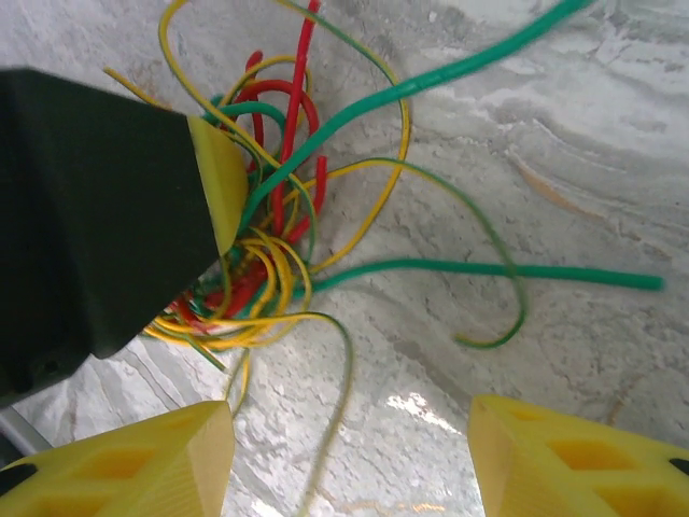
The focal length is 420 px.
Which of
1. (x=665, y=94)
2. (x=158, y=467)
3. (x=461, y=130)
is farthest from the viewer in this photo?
(x=461, y=130)

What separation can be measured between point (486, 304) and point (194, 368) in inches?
4.93

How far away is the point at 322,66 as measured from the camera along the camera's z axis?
139 millimetres

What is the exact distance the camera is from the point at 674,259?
8.8 centimetres

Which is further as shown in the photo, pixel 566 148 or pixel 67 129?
pixel 566 148

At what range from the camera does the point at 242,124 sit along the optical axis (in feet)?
0.510

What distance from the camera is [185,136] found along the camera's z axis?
9.7cm

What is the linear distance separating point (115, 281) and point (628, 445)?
9.9 centimetres

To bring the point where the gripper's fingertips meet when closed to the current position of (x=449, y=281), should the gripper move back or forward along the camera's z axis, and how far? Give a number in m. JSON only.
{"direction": "forward", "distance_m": 0.022}

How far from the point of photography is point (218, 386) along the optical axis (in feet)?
0.550

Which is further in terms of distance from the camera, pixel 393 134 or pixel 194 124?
pixel 393 134

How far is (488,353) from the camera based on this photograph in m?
0.110

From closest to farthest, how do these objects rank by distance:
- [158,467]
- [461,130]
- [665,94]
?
[158,467]
[665,94]
[461,130]

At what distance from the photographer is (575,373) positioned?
0.098 m

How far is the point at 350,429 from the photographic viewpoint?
5.24 inches

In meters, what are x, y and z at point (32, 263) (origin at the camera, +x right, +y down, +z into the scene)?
(-0.059, 0.001, 0.078)

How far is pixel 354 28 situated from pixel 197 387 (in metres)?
0.148

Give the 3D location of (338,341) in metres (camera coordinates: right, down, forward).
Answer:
(-0.002, 0.027, 0.135)

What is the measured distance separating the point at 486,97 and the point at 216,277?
0.099 metres

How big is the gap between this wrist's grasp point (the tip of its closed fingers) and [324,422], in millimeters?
50

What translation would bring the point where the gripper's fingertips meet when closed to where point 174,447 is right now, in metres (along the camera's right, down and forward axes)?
(-0.030, -0.004, -0.024)

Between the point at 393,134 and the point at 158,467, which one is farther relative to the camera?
the point at 393,134

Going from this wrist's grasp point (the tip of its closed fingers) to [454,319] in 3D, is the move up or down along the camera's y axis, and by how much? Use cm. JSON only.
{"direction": "up", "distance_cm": 1.9}

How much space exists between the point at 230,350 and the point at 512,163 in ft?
0.394

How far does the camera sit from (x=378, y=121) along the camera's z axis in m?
0.127

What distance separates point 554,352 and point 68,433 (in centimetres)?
26.4

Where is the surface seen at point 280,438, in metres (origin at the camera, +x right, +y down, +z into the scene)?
(-0.023, 0.064, 0.149)
